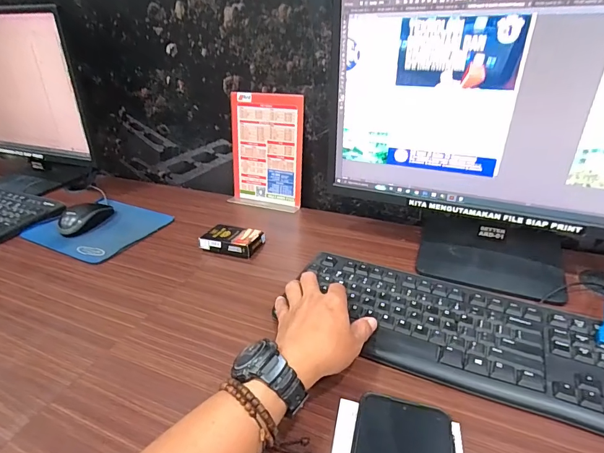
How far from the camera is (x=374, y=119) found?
0.544 meters

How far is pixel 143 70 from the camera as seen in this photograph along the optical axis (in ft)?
2.621

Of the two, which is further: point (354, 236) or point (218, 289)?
point (354, 236)

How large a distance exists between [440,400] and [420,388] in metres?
0.021

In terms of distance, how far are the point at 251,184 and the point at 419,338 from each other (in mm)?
477

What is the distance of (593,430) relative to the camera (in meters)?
0.334

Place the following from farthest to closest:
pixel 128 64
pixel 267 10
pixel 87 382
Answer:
1. pixel 128 64
2. pixel 267 10
3. pixel 87 382

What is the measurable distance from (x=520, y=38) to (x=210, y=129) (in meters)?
0.569

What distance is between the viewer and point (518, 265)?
54.8 cm

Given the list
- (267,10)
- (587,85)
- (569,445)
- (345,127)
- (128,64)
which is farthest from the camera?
(128,64)

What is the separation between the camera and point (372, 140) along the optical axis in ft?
1.828

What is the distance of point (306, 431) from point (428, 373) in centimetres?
13.7

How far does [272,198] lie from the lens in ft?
2.551

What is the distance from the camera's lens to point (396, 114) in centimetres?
53.0

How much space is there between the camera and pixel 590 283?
0.527 metres

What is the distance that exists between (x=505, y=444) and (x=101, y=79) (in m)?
0.974

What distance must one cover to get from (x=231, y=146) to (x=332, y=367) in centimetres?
55.9

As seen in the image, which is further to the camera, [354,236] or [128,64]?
[128,64]

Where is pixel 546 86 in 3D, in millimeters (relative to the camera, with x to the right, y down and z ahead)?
(283, -162, 447)

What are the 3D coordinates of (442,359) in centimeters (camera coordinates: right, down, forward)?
(14.4, 13.7, 39.4)

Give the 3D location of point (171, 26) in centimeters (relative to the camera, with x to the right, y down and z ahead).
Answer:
(-25.3, -38.7, 72.1)

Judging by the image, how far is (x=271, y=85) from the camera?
695 mm

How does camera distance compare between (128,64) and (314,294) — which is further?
(128,64)
